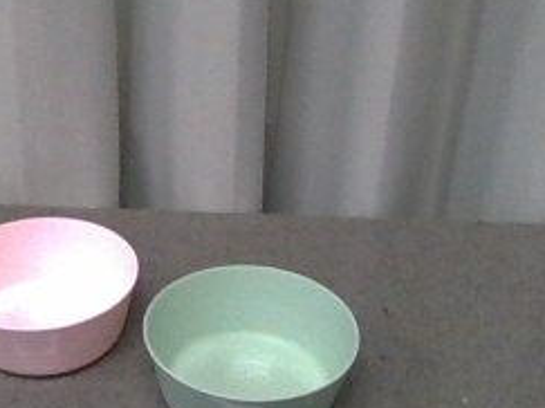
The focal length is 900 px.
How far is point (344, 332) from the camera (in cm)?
50.3
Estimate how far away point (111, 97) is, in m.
0.689
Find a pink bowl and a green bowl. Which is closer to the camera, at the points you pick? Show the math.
Pink bowl: pixel (37, 292), depth ≈ 60.0 cm
Green bowl: pixel (252, 344), depth ≈ 54.5 cm
Depths: 54.5 < 60.0
Answer: green bowl
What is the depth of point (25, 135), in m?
0.690
